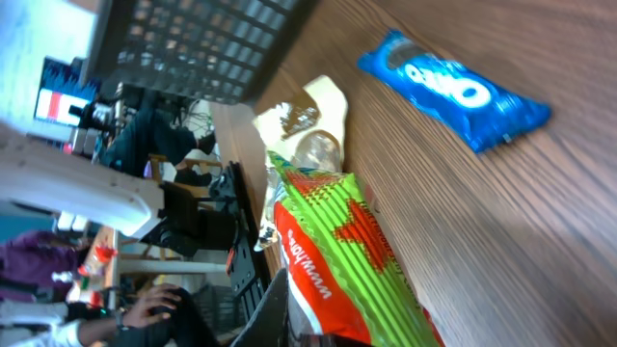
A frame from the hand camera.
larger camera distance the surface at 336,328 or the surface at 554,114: surface at 554,114
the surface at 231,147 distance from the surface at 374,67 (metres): 0.40
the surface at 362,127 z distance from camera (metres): 0.38
